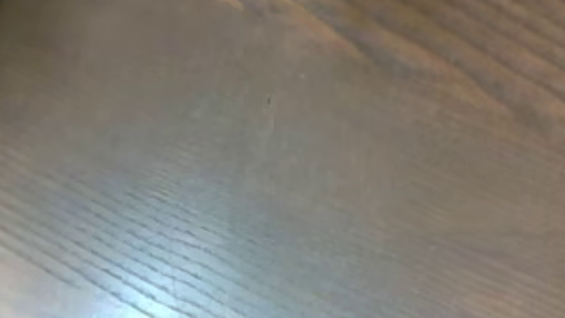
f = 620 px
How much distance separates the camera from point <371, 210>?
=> It's about 349mm away.
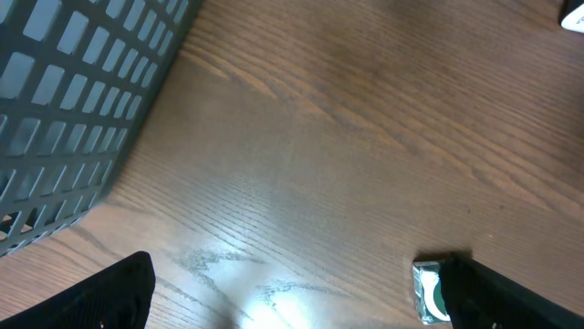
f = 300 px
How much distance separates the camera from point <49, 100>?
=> It's about 190mm away.
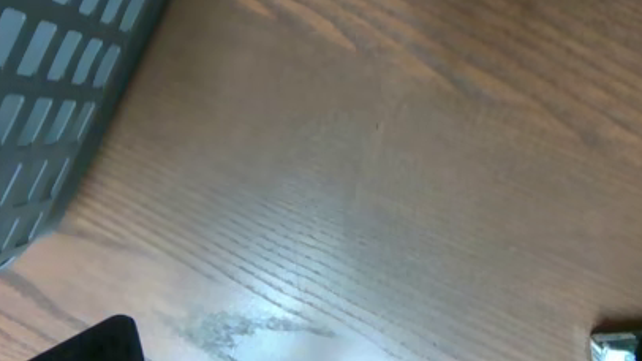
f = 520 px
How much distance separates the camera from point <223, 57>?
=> It's about 359mm away.
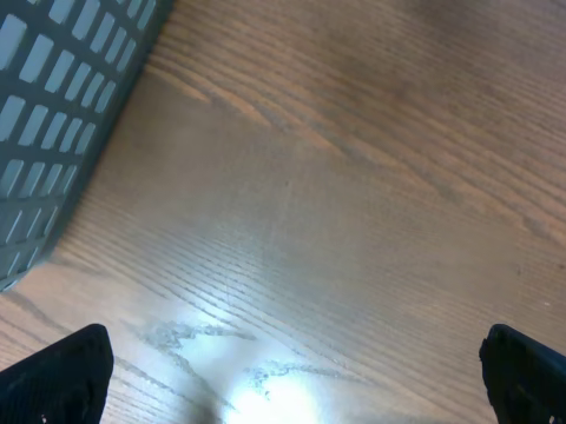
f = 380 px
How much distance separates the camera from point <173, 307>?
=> It's about 356mm away.
